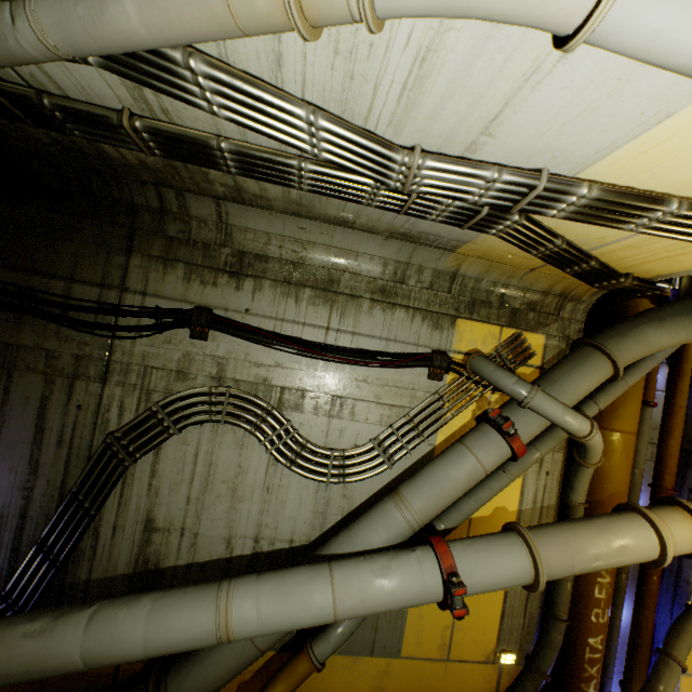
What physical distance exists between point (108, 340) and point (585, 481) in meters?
6.18

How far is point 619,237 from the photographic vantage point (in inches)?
121

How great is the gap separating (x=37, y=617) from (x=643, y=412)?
7.47m

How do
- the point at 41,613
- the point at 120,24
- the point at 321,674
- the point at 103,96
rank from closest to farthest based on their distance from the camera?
the point at 120,24 → the point at 103,96 → the point at 41,613 → the point at 321,674

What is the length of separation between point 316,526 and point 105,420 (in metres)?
2.82

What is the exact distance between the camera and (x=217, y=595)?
10.3ft

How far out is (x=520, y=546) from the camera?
3.51 meters

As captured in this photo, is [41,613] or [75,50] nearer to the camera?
[75,50]

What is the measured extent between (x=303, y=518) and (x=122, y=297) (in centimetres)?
344

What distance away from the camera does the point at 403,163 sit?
89.7 inches

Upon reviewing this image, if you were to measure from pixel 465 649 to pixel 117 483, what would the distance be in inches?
194

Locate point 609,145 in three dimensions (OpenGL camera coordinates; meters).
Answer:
(1.52, 1.16, -2.00)

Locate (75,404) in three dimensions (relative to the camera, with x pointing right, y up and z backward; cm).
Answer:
(-312, -68, -399)

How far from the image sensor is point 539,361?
4.78 metres

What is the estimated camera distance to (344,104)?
2.04 m

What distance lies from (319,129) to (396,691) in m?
6.31

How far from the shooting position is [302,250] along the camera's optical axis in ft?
14.1

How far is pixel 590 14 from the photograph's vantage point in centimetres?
107

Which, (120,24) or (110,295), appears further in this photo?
(110,295)

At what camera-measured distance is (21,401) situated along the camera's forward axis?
3.91m

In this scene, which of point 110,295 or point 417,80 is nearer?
point 417,80

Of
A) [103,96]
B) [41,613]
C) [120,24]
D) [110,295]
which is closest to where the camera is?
[120,24]

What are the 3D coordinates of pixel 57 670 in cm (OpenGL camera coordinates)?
(-238, -268, -286)
